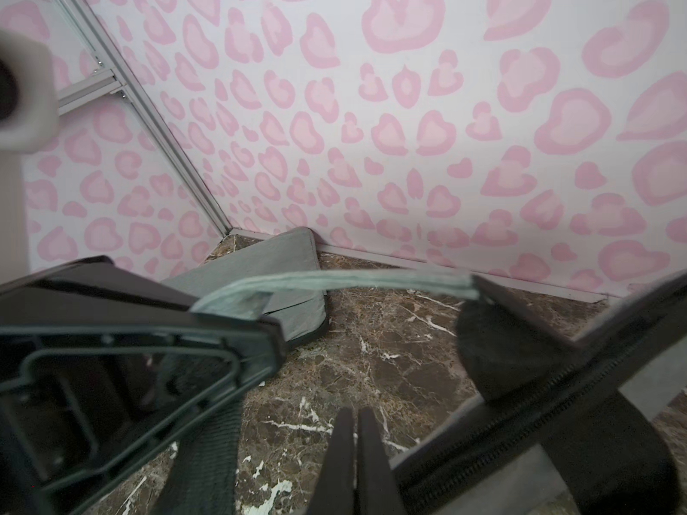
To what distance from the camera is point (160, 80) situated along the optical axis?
600 millimetres

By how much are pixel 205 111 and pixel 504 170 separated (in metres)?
0.576

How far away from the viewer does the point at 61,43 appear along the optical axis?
54.6 centimetres

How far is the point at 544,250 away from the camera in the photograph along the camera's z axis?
449mm

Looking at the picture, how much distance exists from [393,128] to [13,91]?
415 mm

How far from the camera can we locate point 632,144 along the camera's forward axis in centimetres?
31.4

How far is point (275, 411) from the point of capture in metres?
0.453

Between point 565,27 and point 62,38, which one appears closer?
point 565,27

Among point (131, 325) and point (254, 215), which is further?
point (254, 215)

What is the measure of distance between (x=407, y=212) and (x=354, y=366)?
269 millimetres

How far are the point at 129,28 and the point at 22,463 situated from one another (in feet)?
2.337

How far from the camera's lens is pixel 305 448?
1.334 feet

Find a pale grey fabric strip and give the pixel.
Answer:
[344, 281]

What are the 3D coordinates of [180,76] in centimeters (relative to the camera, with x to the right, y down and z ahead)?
(-31.6, -32.7, 56.9)

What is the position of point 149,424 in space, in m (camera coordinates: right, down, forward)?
(-0.064, 0.052, 0.097)

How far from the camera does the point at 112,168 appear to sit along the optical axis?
0.643 m

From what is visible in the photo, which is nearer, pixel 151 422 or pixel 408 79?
pixel 151 422

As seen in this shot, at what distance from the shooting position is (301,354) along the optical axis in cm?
50.8
